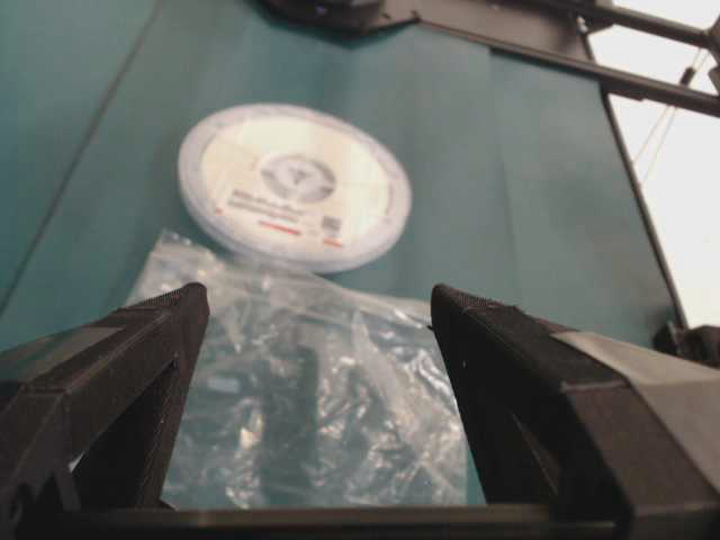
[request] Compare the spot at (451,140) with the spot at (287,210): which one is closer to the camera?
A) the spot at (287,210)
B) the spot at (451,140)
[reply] A
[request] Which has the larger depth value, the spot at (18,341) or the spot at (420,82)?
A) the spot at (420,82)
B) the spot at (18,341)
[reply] A
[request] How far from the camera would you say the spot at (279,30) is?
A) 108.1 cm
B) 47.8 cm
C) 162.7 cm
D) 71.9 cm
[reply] D
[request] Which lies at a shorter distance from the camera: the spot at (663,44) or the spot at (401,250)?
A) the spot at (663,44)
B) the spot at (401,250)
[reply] B
